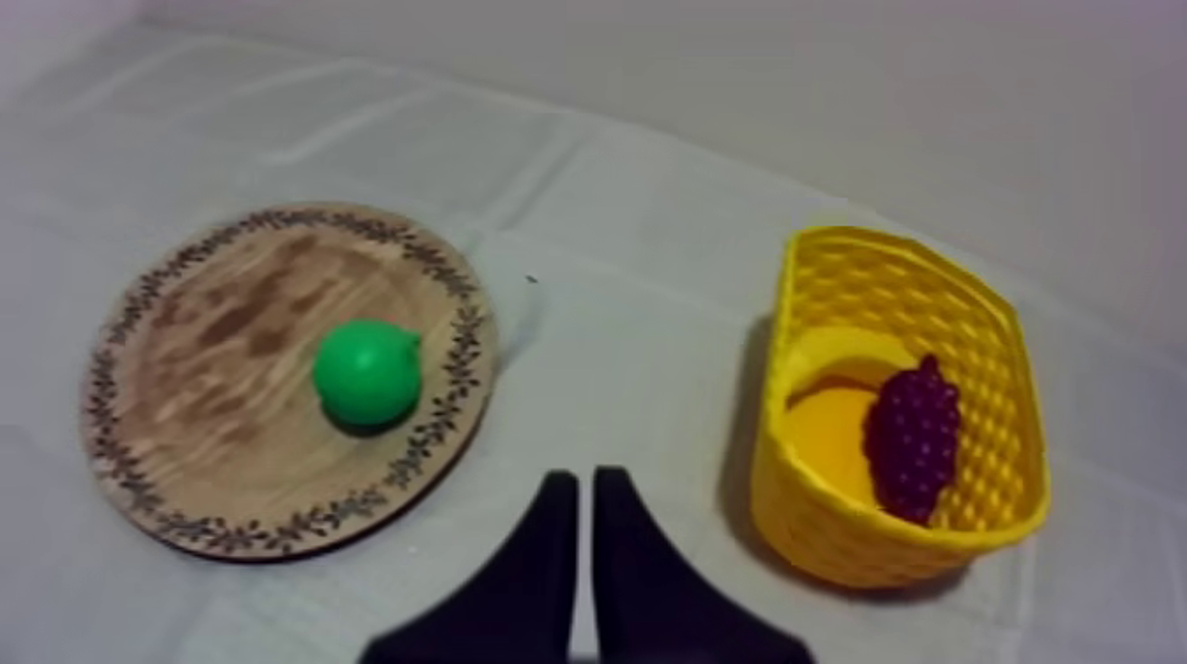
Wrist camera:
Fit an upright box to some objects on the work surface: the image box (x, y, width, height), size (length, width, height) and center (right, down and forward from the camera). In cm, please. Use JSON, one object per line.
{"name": "yellow basket", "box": [751, 226, 298, 362], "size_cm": [22.3, 18.5, 10.3], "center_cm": [18.1, 5.1, 39.4]}

